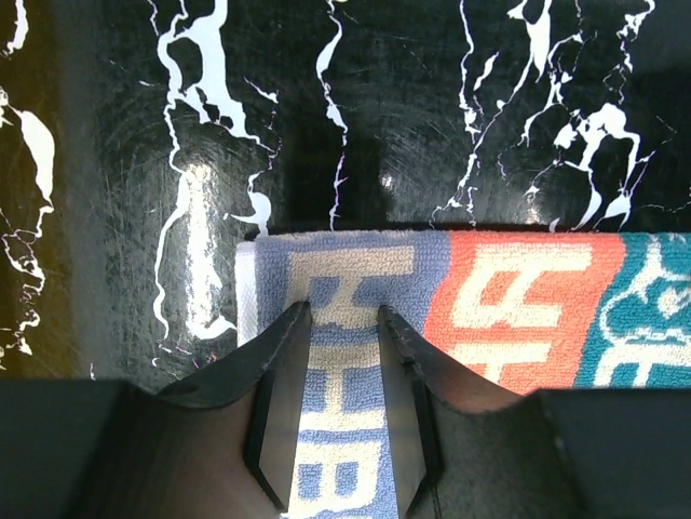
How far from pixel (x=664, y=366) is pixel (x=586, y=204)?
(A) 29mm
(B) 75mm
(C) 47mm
(B)

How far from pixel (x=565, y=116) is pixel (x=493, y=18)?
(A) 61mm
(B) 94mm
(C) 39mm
(C)

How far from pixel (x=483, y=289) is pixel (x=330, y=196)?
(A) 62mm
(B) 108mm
(A)

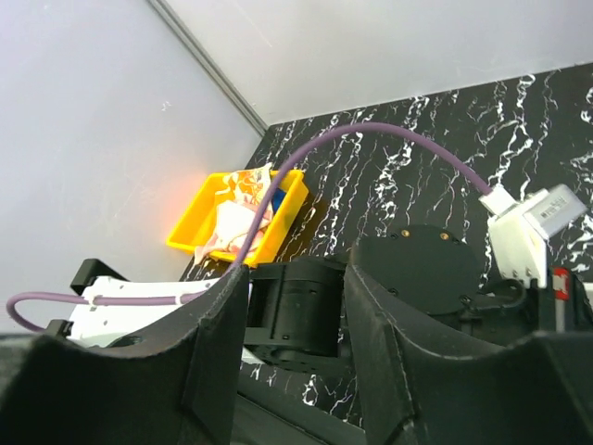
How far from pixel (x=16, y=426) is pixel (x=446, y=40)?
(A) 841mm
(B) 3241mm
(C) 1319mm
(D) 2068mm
(A)

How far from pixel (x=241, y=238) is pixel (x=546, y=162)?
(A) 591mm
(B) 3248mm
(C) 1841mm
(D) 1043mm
(A)

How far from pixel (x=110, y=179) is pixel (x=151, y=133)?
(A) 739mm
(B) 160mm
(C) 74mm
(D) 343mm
(B)

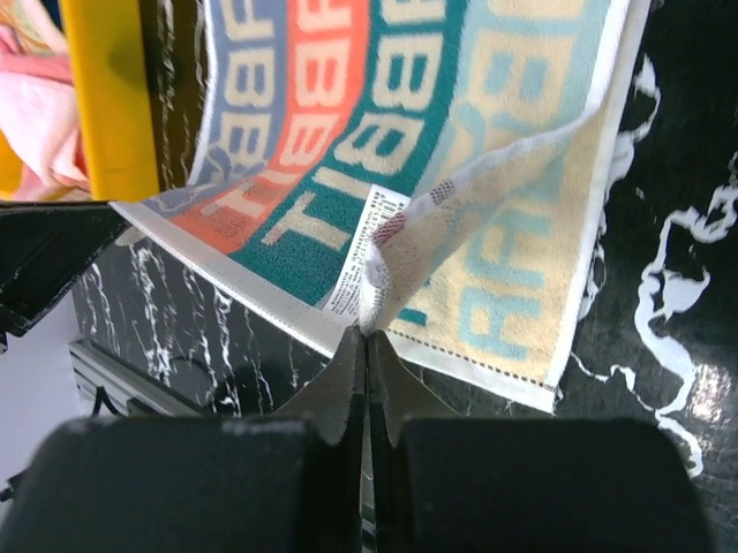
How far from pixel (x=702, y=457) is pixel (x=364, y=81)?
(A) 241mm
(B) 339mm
(A)

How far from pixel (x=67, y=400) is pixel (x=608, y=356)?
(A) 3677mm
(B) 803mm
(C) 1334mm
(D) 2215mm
(B)

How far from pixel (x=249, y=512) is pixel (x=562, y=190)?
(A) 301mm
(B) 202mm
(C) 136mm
(B)

